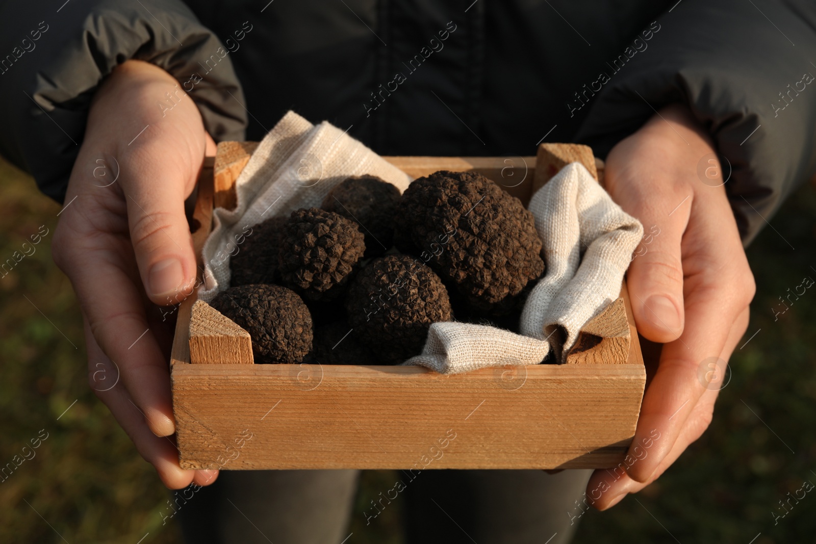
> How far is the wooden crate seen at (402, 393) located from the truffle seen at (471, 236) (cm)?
7.6cm
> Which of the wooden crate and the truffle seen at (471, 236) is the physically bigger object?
the wooden crate
